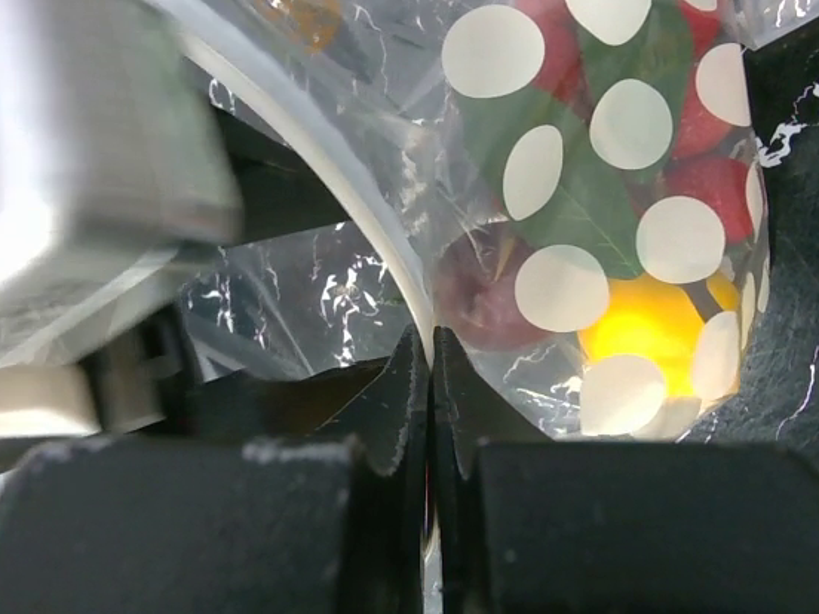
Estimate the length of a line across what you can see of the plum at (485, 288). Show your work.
Actual size ~ 3.7 cm
Endpoints: (474, 230), (498, 350)
Apparent size = sqrt((498 - 474)**2 + (350 - 230)**2) = 122 px
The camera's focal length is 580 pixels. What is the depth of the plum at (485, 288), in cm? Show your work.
Depth = focal length * actual size / apparent size = 580 * 3.7 / 122 = 17.6 cm
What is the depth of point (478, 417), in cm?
8.8
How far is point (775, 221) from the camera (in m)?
0.268
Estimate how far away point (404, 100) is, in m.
0.168
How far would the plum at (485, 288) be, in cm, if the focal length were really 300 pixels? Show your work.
Depth = focal length * actual size / apparent size = 300 * 3.7 / 122 = 9.1 cm
